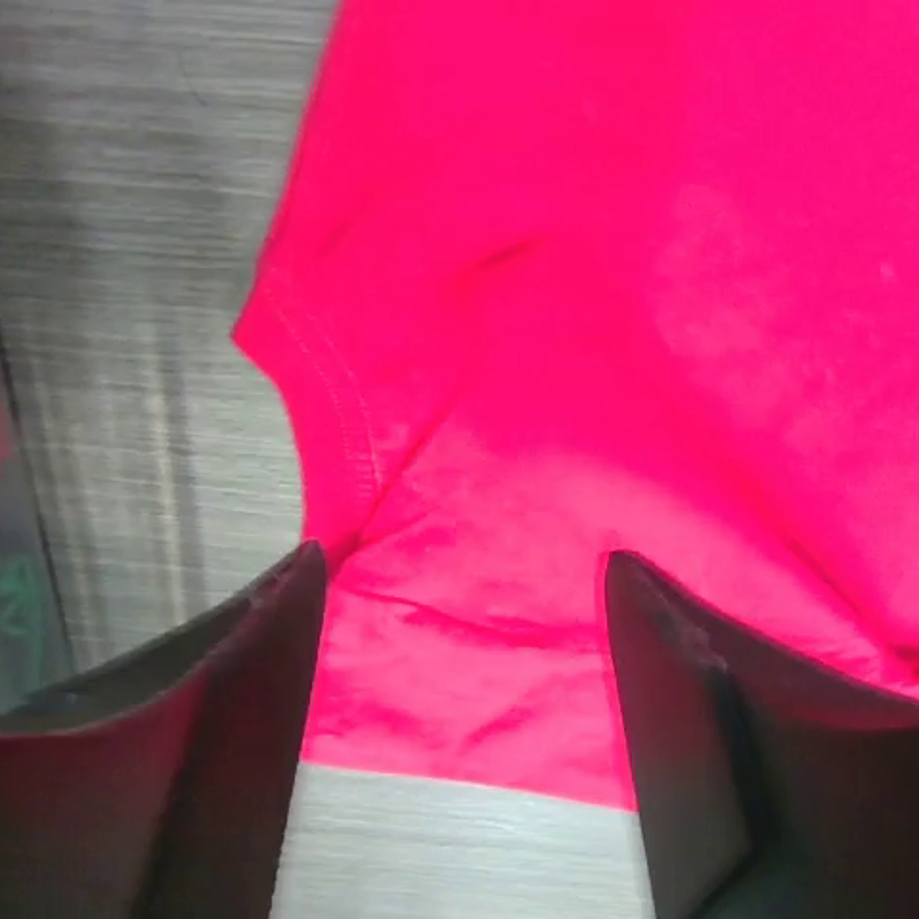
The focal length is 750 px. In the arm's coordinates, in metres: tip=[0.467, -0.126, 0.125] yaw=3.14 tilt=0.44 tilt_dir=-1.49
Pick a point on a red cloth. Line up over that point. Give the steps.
Red cloth: at (718, 288)
Going straight down, the gripper lands at: (486, 383)
Error right in the image ≈ 0.070 m
Error up in the image ≈ 0.032 m
Image right, in the arm's axes = (cos(yaw), sin(yaw)) = (cos(3.14), sin(3.14)) = (-1.000, 0.002)
Image up, in the arm's axes = (-sin(yaw), cos(yaw)) = (-0.002, -1.000)
Move = error right * image right + error up * image up = 0.070 * (-1.000, 0.002) + 0.032 * (-0.002, -1.000) = (-0.070, -0.032) m
Target = tip + move = (0.467, -0.126) + (-0.070, -0.032) = (0.397, -0.158) m
Distance to move = sqrt((-0.070)^2 + (-0.032)^2) = 0.077 m
Lined up already (within 0.02 m)? 0.077 >= 0.02, so no
